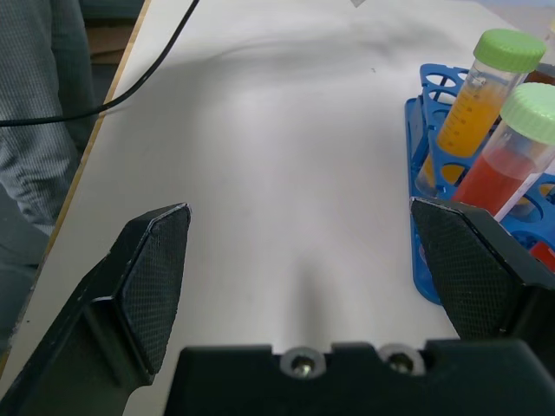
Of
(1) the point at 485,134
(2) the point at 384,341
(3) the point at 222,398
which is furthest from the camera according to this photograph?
(1) the point at 485,134

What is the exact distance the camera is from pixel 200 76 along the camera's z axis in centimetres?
36.1

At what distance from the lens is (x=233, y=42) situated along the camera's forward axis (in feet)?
1.373

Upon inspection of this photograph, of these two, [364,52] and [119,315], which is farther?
[364,52]

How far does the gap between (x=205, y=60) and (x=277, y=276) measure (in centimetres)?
28.4

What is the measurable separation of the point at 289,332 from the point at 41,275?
14.8 centimetres

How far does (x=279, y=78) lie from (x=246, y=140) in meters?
0.117

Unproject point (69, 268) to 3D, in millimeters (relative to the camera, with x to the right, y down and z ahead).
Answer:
(-121, 36, 202)

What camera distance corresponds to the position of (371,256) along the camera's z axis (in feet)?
0.730

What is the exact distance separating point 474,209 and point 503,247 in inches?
0.57

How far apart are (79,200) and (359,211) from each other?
0.652ft

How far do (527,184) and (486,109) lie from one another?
7.1cm

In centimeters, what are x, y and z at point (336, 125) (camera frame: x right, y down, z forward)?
(5.9, -7.7, 32.1)

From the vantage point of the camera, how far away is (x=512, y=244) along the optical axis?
0.226 ft

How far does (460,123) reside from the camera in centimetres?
21.9

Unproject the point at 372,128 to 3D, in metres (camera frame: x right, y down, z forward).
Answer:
(0.092, -0.073, 0.321)

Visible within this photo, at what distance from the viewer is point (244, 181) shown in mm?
261

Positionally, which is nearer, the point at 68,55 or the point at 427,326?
the point at 427,326

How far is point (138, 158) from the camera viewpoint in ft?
0.889

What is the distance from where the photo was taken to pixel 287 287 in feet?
0.665

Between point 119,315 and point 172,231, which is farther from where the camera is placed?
point 172,231

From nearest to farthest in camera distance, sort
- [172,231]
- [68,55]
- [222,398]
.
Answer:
1. [222,398]
2. [172,231]
3. [68,55]

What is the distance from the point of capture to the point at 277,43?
42.6 centimetres
